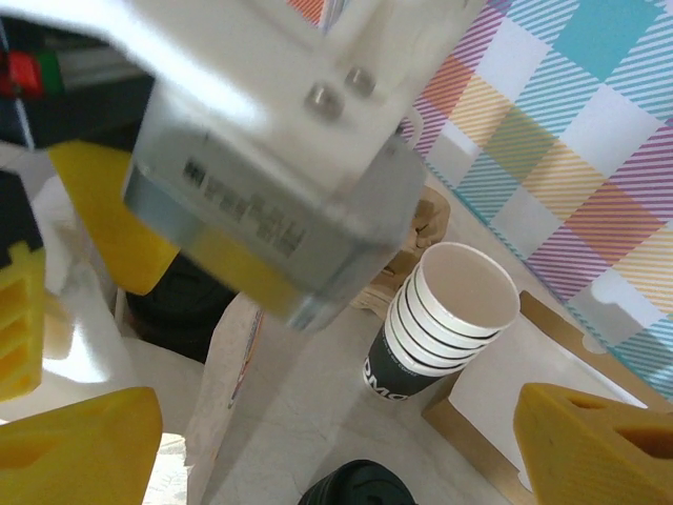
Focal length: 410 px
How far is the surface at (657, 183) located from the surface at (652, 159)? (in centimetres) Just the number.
3.1
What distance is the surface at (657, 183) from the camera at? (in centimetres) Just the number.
50.8
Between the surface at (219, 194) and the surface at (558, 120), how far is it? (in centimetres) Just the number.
63.8
